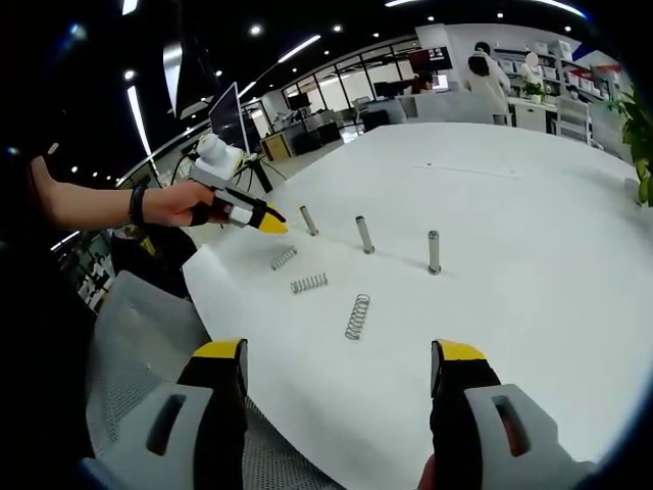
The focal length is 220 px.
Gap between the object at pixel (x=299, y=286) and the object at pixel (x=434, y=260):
13.7 cm
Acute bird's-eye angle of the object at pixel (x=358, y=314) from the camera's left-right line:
68 degrees
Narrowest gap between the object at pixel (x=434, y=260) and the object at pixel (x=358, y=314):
8.0 cm
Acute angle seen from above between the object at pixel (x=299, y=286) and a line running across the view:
7 degrees
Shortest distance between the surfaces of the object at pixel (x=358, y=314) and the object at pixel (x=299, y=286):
5.7 cm
